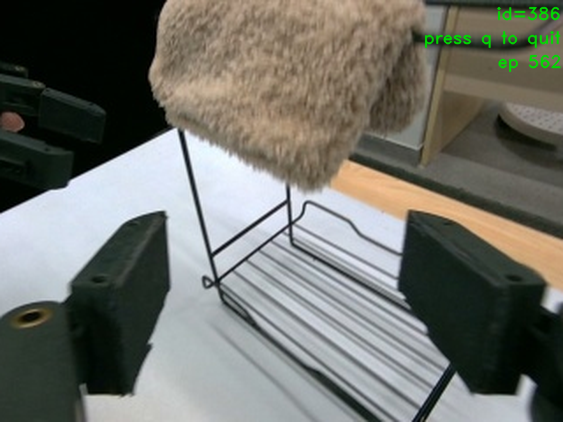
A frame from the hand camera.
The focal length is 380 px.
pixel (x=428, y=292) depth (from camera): 9.8 cm
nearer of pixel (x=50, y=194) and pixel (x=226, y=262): pixel (x=226, y=262)
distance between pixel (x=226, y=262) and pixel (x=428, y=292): 33.5 cm
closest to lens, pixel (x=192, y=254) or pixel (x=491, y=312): pixel (x=491, y=312)
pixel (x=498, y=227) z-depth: 46.4 cm
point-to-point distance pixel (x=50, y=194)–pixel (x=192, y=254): 28.0 cm
